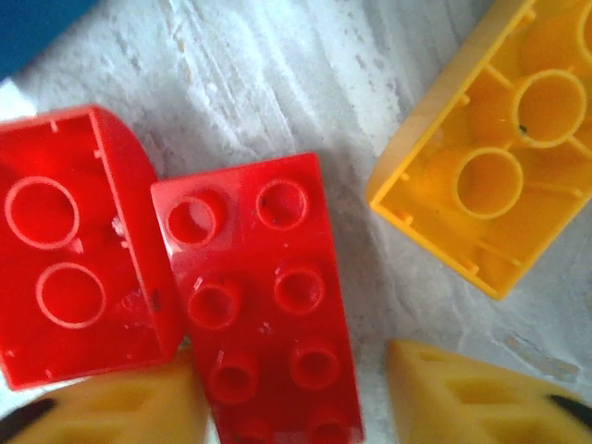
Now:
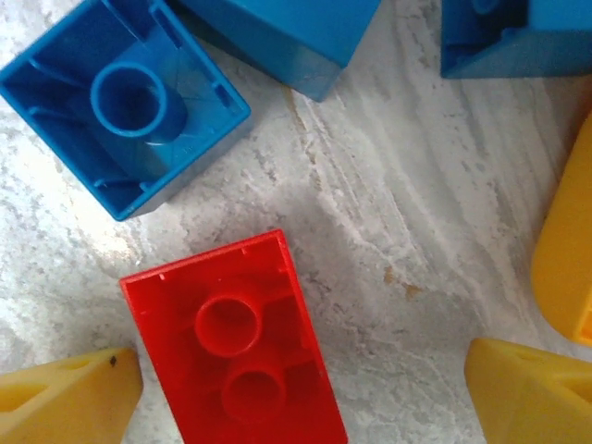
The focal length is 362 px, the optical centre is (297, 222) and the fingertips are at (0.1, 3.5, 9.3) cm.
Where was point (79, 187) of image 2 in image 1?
out of view
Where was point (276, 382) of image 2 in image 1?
[99, 282]
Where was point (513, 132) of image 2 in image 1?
[420, 22]
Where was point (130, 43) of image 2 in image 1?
out of view
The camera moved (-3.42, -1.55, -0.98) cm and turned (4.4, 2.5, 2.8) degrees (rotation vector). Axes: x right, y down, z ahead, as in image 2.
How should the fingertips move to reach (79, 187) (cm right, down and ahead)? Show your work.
Same point in image 1: out of view, so can't triangulate
Estimated depth ≈ 8.6 cm
Right of the camera = (x - centre x) × depth / focal length = (79 - 297) × 8.6 / 362 = -5.2 cm
Down from the camera = (y - centre y) × depth / focal length = (187 - 222) × 8.6 / 362 = -0.8 cm
Offset = (right, down, depth) - fingertips = (-5.2, -0.8, 8.6) - (0.1, 3.5, 9.3) = (-5.3, -4.3, -0.7) cm
Between the fingers? no
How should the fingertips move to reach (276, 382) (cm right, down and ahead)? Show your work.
Same point in image 1: (99, 282)
Lens distortion: small
Corrected for the turn = (99, 282) rotated by (-4.4, -2.5, -2.8) degrees = (78, 323)
Disparity in x = 78 - 276 = -198 px
Pixels from centre = 78 - 297 = -219 px
Depth = (focal length × move right - pixels from centre × move ahead) / disparity = (362 × (-3.42) - (-219) × (-0.98)) / (-198) = (-1238.04 - 214.62) / (-198) = -1452.66 / (-198) = 7.3 cm
Right of the camera = (x - centre x) × depth / focal length = (276 - 297) × 7.3 / 362 = -0.4 cm
Down from the camera = (y - centre y) × depth / focal length = (382 - 222) × 7.3 / 362 = 3.2 cm
Offset = (right, down, depth) - fingertips = (-0.4, 3.2, 7.3) - (0.1, 3.5, 9.3) = (-0.5, -0.3, -2.0) cm
Between the fingers? maybe
